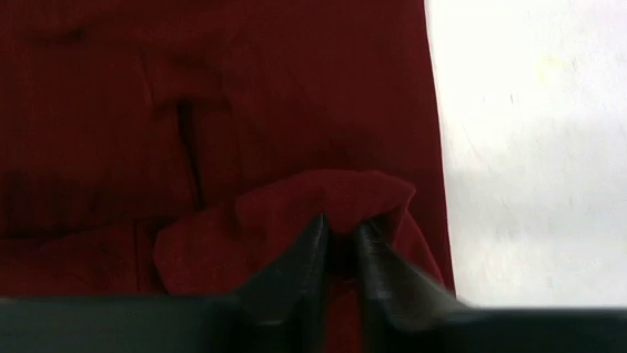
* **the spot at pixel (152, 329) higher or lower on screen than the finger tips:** lower
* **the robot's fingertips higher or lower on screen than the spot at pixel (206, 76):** lower
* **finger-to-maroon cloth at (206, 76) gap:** 10.9 cm
